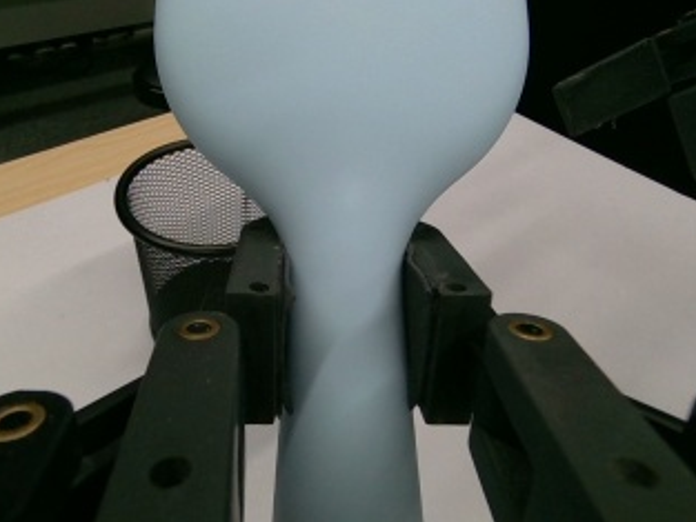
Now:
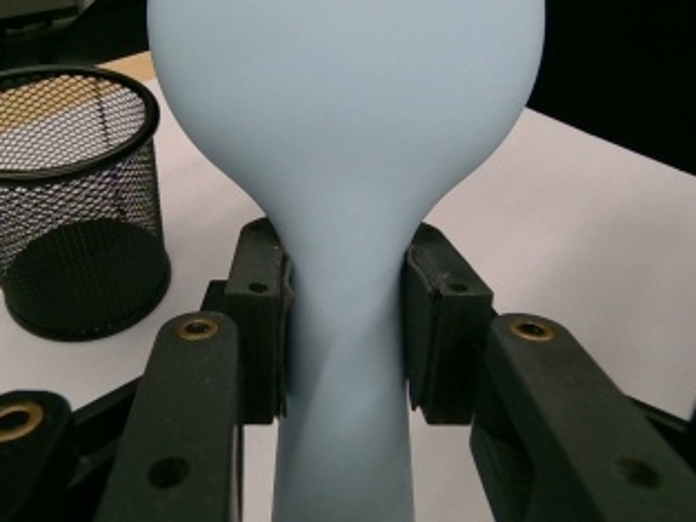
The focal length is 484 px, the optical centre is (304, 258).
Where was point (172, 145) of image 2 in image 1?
hidden
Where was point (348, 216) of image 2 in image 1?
moved
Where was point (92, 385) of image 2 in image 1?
hidden
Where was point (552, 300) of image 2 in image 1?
[638, 365]
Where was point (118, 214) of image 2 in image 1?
hidden
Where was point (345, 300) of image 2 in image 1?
moved
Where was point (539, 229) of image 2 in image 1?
[625, 292]
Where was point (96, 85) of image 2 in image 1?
hidden
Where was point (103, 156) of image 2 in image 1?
hidden
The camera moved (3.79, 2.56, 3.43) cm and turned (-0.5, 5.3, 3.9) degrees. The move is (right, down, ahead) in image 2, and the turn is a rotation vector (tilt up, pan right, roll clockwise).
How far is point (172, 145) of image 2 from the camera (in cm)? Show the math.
In image 1: hidden, so can't triangulate
Depth by eye ≈ 35.4 cm
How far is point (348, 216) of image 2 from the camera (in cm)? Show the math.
In image 1: it moved, so can't triangulate
Depth by eye ≈ 9.4 cm
